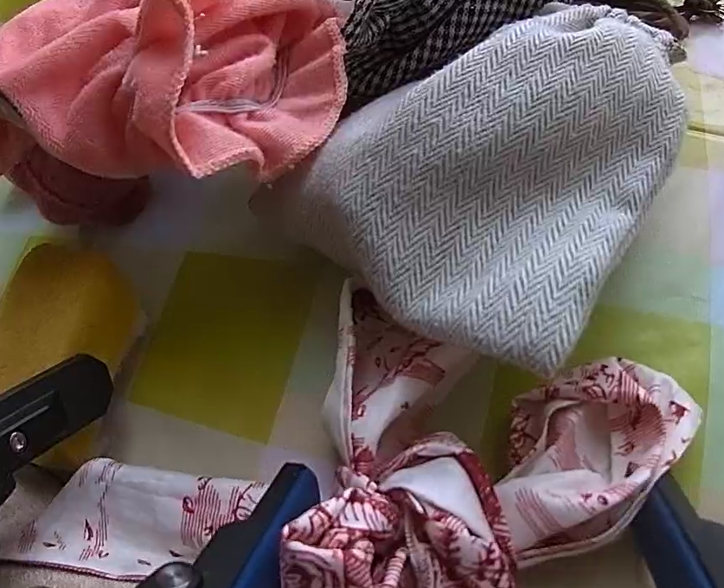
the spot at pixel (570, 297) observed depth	3.7 inches.
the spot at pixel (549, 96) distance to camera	4.2 inches.
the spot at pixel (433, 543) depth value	3.7 inches.
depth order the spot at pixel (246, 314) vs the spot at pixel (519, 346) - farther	The spot at pixel (246, 314).
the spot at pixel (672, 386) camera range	4.1 inches.
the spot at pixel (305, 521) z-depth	3.8 inches.
